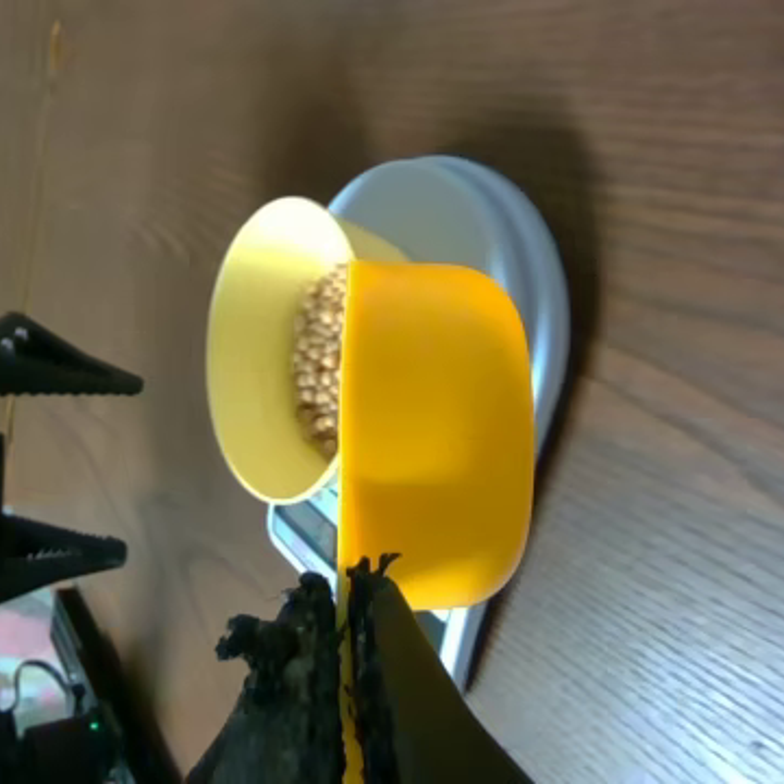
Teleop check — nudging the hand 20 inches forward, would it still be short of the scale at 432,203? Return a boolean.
false

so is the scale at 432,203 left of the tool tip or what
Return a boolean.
false

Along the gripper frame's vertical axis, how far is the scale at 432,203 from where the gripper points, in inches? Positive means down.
-0.9

